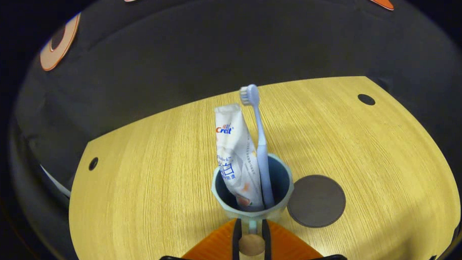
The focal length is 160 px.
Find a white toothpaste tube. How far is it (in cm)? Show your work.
Pixel: (240, 186)
Opposite edges: (218, 162), (256, 155)
Size in the image = √((256 - 218)² + (162 - 155)²) = 39 px
Real size ≈ 3.4 cm
Depth = focal length × real size / size in the image = 160 × 3.4 / 39 = 13.9 cm
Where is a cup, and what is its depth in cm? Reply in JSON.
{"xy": [278, 169], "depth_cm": 17.9}
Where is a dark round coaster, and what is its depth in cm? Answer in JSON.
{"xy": [316, 201], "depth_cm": 22.1}
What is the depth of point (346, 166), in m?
0.254
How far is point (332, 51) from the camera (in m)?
0.338
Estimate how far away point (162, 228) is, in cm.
21.6
